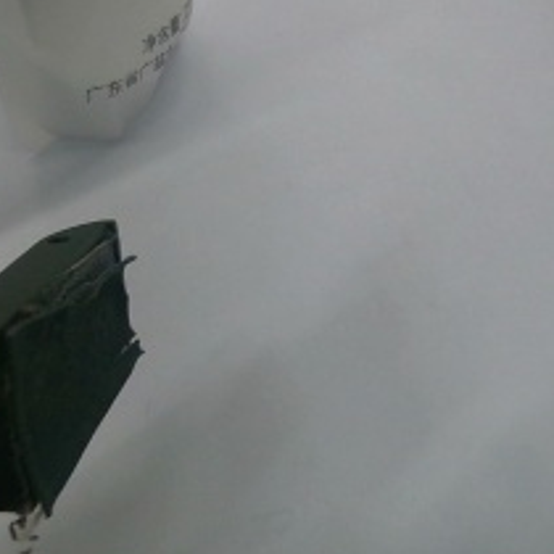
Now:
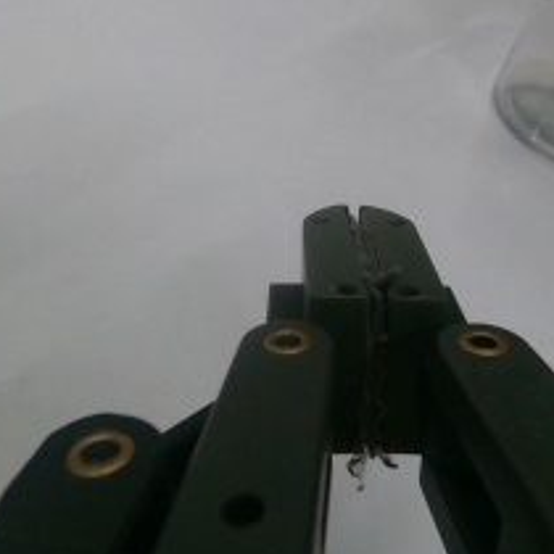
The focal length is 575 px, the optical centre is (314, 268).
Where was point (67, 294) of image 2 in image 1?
[314, 127]
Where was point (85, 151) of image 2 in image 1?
[315, 21]
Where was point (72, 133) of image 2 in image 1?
[302, 6]
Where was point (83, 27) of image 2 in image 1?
out of view
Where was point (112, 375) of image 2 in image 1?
[356, 191]
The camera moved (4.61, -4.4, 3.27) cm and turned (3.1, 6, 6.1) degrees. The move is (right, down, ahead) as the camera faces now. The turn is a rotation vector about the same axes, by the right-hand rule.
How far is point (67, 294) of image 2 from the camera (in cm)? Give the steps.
In image 1: (314, 127)
Lens distortion: small
Corrected for the turn = (314, 127) rotated by (-3.1, -6, -6.1) degrees = (241, 163)
Disparity in x = 241 − 67 = 174 px
Pixels from centre = 241 − 314 = -73 px
Depth = (focal length × move right − pixels from centre × move ahead) / disparity = (575 × 4.61 − (-73) × 3.27) / 174 = (2650.75 − (-238.71)) / 174 = 2889.46 / 174 = 16.6 cm
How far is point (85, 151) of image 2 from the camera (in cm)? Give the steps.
In image 1: (315, 21)
Lens distortion: small
Corrected for the turn = (315, 21) rotated by (-3.1, -6, -6.1) degrees = (231, 60)
Disparity in x = 231 − 85 = 146 px
Pixels from centre = 231 − 314 = -83 px
Depth = (focal length × move right − pixels from centre × move ahead) / disparity = (575 × 4.61 − (-83) × 3.27) / 146 = (2650.75 − (-271.41)) / 146 = 2922.16 / 146 = 20.0 cm
